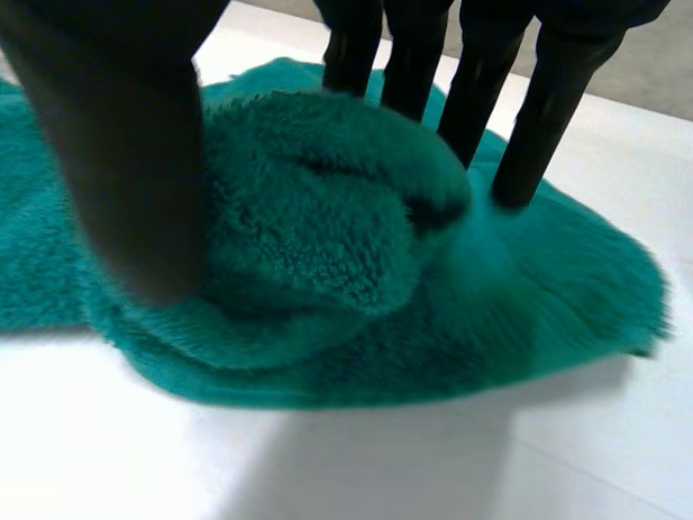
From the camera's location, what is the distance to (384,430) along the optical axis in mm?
150

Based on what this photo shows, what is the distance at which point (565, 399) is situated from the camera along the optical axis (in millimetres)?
171

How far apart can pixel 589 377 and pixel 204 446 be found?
150 millimetres

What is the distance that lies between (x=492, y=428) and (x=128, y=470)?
120mm

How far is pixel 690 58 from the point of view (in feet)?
1.65

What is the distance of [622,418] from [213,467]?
0.15 metres

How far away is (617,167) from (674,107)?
0.28 m

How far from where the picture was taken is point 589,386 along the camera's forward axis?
176mm

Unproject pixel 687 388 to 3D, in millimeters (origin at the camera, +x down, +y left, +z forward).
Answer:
(54, -144, 186)

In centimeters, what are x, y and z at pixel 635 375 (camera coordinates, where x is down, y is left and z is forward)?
(4.9, -12.2, 18.6)

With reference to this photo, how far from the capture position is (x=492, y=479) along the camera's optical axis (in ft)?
0.48

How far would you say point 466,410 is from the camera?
0.16m

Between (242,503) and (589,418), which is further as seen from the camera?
(589,418)

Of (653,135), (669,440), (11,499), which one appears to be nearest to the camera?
(11,499)

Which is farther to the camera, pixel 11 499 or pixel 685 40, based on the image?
pixel 685 40

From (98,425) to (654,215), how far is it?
13.31 inches

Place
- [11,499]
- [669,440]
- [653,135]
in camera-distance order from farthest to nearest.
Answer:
[653,135]
[669,440]
[11,499]

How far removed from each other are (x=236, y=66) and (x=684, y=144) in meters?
0.45

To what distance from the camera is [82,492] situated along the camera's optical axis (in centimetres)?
12.8

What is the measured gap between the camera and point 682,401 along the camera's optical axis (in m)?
0.18

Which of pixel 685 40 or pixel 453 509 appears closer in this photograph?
pixel 453 509

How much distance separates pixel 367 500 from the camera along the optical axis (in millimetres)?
134

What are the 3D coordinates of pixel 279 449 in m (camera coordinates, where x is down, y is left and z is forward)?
(0.061, 0.021, 0.141)
